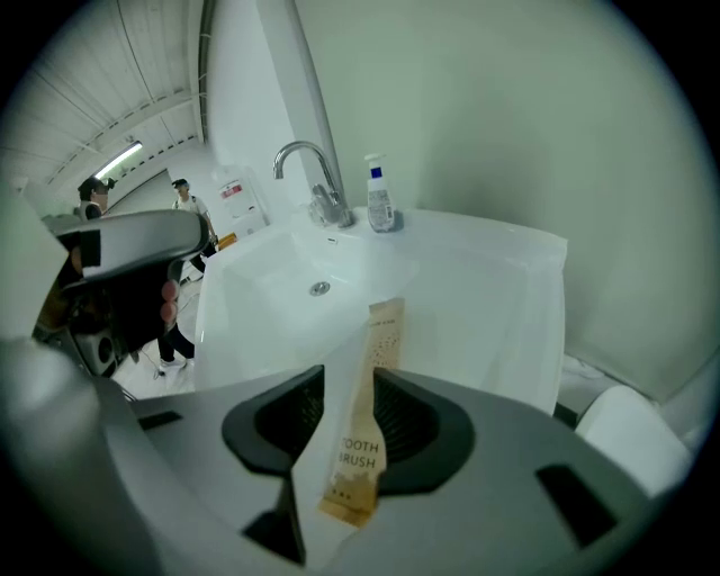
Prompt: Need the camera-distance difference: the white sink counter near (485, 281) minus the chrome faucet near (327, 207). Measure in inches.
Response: approximately -8.0 inches

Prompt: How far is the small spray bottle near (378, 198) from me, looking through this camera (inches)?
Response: approximately 12.7 inches

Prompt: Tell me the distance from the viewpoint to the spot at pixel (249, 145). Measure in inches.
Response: approximately 32.2 inches

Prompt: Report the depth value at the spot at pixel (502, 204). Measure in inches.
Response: approximately 12.3 inches

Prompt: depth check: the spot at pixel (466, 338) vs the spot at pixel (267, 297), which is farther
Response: the spot at pixel (267, 297)

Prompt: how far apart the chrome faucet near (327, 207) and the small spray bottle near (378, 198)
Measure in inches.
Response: approximately 5.8 inches

